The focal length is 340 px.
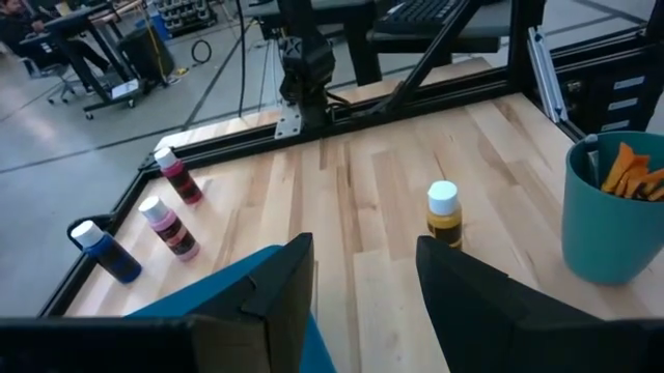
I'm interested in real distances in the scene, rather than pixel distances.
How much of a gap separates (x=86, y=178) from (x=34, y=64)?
2.111m

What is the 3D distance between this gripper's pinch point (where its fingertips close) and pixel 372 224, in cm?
33.1

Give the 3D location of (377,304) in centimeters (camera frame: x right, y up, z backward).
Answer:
(4.4, -12.0, -35.0)

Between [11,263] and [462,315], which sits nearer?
[462,315]

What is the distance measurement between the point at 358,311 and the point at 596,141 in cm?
26.6

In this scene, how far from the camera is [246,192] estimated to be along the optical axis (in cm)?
56.0

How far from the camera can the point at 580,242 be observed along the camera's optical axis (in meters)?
0.287

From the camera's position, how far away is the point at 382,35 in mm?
772

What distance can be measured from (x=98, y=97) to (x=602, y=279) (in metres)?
5.214

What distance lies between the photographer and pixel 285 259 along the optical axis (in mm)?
85

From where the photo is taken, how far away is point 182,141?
0.756 metres

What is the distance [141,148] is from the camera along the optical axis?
9.702 feet

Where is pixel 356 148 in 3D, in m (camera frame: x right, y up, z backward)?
(0.037, 0.069, -0.574)

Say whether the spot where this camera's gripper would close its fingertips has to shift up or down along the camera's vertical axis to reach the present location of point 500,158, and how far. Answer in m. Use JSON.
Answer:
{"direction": "up", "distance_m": 0.063}

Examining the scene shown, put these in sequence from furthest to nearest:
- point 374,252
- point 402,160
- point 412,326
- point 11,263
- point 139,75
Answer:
point 139,75, point 11,263, point 402,160, point 374,252, point 412,326

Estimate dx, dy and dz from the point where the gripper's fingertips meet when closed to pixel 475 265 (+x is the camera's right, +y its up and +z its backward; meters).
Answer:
(0.024, 0.000, 0.028)

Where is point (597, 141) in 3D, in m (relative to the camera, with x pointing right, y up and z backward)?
(0.220, 0.040, -0.279)

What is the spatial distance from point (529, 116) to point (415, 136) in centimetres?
17.6

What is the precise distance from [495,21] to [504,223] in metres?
0.474

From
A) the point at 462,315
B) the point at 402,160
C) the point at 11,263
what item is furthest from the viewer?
the point at 11,263

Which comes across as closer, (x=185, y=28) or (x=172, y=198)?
(x=172, y=198)

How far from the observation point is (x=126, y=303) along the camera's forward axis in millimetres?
441

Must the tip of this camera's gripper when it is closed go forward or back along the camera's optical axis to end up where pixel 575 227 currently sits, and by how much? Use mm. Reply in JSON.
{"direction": "forward", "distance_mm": 174}

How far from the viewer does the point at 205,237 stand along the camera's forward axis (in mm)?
500

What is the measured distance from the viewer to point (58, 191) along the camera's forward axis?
8.936 ft

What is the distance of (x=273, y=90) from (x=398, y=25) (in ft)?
8.605
